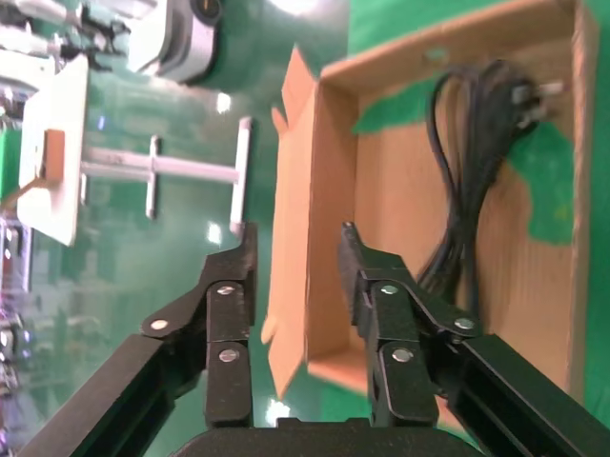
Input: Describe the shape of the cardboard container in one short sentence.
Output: The cardboard container is rectangular.
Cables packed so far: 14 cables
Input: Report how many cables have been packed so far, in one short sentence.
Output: 14 cables have been packed so far.
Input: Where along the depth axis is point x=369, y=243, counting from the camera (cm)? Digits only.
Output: 37.7
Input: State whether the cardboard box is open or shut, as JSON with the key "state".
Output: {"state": "open"}
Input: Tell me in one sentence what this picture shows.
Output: A black two-fingered gripper is held above a cardboard box with a bundled black cable in it, with a green floor and other equipment in the background.
